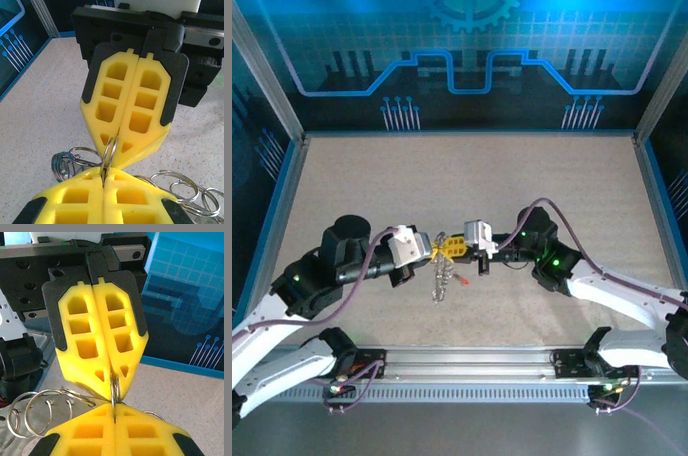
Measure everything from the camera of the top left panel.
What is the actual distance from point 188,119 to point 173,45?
356mm

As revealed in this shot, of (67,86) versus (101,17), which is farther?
(67,86)

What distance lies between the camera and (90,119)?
0.320 feet

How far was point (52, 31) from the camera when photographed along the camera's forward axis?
0.87 m

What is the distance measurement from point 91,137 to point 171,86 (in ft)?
0.17

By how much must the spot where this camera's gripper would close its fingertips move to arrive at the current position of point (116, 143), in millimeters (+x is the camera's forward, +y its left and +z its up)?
(1, -7, 18)

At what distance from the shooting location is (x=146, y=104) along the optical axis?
0.10 metres

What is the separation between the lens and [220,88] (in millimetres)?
453

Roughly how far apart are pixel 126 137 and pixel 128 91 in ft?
0.08

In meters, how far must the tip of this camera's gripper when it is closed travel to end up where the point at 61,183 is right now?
0.03

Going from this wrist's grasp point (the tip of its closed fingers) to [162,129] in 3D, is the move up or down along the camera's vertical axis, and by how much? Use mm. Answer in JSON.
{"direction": "up", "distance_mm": 25}

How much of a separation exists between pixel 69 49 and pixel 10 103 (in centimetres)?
31.8

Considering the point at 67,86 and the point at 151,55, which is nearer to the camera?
the point at 151,55

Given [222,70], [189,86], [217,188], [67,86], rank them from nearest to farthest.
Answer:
[189,86]
[217,188]
[222,70]
[67,86]

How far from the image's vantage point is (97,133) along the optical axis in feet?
0.32

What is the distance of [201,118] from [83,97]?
382 mm

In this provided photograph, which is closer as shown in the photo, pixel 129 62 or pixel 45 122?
pixel 129 62

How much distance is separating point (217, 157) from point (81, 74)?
45.8 cm

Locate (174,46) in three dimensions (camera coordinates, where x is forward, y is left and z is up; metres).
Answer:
(0.099, -0.033, 0.035)

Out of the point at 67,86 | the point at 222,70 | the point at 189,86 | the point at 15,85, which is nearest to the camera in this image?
the point at 189,86

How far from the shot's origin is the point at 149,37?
0.10 meters

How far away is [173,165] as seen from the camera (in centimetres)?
36.8

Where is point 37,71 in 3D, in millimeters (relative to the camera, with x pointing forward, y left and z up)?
(701, 293, 162)

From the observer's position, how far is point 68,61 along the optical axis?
689 millimetres

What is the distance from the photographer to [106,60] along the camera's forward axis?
0.337ft

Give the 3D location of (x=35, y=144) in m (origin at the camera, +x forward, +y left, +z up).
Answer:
(0.479, 0.206, -0.088)

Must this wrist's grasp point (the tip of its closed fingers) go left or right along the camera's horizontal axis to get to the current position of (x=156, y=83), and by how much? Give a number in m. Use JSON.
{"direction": "right", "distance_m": 0.029}
